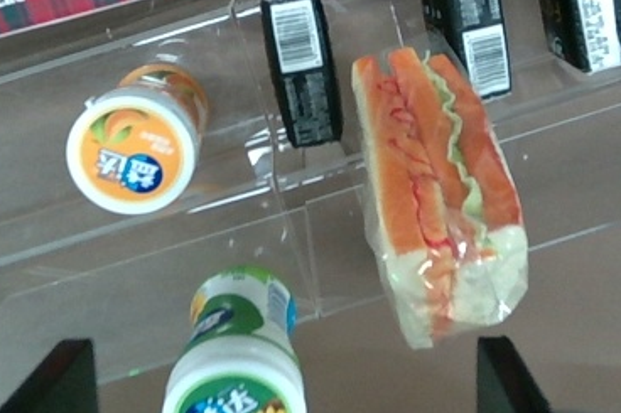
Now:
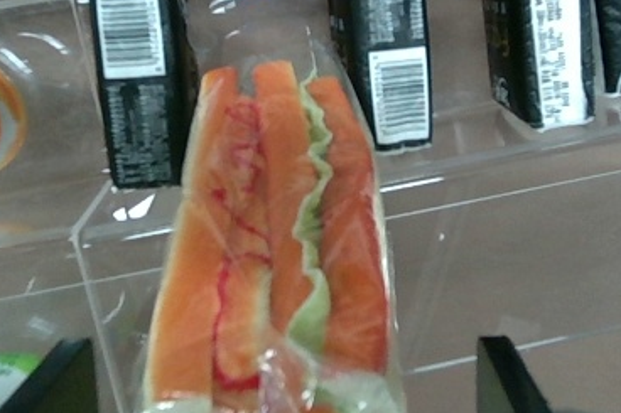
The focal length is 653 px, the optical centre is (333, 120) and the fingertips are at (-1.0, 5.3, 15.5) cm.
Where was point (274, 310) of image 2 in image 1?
[448, 203]
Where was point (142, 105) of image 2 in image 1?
[309, 88]
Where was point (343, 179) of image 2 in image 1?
[469, 123]
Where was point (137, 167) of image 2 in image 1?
[309, 132]
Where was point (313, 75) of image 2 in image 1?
[428, 54]
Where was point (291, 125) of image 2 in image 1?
[425, 92]
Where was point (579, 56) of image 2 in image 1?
[614, 17]
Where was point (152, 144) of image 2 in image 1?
[318, 114]
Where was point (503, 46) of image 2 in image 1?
[556, 14]
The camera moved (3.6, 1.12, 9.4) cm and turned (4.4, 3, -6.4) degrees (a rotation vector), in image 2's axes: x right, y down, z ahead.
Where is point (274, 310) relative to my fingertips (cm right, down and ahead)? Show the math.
In image 1: (448, 203)
Lens distortion: small
Corrected for the turn = (448, 203) rotated by (-4.4, -3, 6.4) degrees = (402, 264)
Disparity in x = 402 - 274 = 128 px
Pixels from centre = 402 - 333 = 69 px
Depth = (focal length * move right - pixels from centre * move ahead) / disparity = (653 * 3.6 - 69 * 9.4) / 128 = (2350.8 - 648.6) / 128 = 1702.2 / 128 = 13.3 cm
Right of the camera = (x - centre x) * depth / focal length = (274 - 333) * 13.3 / 653 = -1.2 cm
Down from the camera = (y - centre y) * depth / focal length = (310 - 120) * 13.3 / 653 = 3.9 cm
Offset = (right, down, depth) - fingertips = (-1.2, 3.9, 13.3) - (-1.0, 5.3, 15.5) = (-0.2, -1.4, -2.2) cm
Between the fingers? maybe
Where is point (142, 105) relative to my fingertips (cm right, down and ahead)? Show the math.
In image 1: (309, 88)
Lens distortion: small
Corrected for the turn = (309, 88) rotated by (-4.4, -3, 6.4) degrees = (276, 134)
Disparity in x = 276 - 142 = 134 px
Pixels from centre = 276 - 333 = -57 px
Depth = (focal length * move right - pixels from centre * move ahead) / disparity = (653 * 3.6 - (-57) * 9.4) / 134 = (2350.8 - (-535.8)) / 134 = 2886.6 / 134 = 21.5 cm
Right of the camera = (x - centre x) * depth / focal length = (142 - 333) * 21.5 / 653 = -6.3 cm
Down from the camera = (y - centre y) * depth / focal length = (105 - 120) * 21.5 / 653 = -0.5 cm
Offset = (right, down, depth) - fingertips = (-6.3, -0.5, 21.5) - (-1.0, 5.3, 15.5) = (-5.3, -5.8, 6.0) cm
Between the fingers? no
